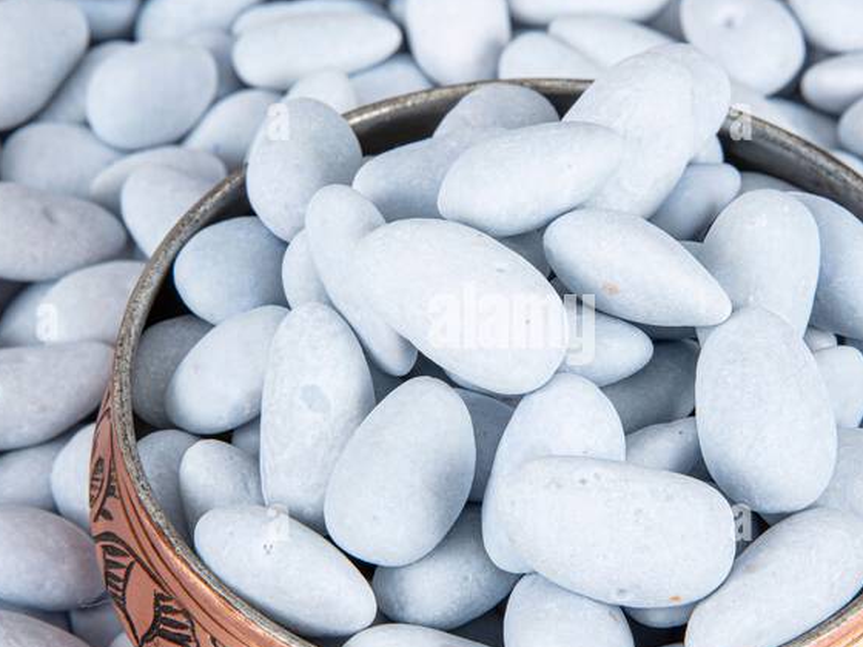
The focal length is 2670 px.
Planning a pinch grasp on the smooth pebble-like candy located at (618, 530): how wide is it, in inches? The smooth pebble-like candy located at (618, 530): about 0.6 inches.
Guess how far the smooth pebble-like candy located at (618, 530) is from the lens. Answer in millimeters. Looks like 273 millimeters.
